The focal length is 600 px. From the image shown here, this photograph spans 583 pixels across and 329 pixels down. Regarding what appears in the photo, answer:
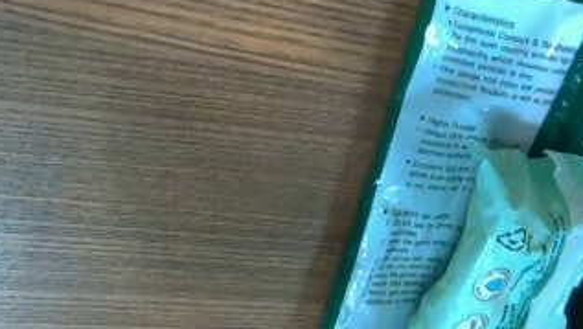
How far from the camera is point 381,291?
207mm

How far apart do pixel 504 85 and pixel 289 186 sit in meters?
0.076

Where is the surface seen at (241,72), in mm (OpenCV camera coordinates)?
(-16, -29, 184)

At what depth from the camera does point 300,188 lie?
20.5 cm

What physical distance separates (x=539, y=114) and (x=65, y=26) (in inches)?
5.95

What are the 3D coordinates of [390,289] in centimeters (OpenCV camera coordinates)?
(3.3, 4.1, 20.7)

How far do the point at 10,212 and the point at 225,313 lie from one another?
0.083m

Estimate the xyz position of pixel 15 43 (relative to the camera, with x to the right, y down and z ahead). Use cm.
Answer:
(-8.0, -3.5, 16.6)

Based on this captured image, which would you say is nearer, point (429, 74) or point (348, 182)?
point (429, 74)

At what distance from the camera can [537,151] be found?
8.01 inches

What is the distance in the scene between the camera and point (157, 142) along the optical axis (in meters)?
0.188

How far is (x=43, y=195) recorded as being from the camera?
0.617 feet

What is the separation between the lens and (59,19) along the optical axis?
166mm

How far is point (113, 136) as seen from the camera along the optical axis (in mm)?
184

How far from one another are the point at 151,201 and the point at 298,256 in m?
0.056

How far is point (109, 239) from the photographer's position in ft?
0.654

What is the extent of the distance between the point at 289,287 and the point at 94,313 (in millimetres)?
69

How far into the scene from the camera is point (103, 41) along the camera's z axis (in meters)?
0.171

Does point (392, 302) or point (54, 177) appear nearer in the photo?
point (54, 177)

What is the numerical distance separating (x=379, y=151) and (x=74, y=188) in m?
0.101

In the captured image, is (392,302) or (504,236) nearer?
(504,236)
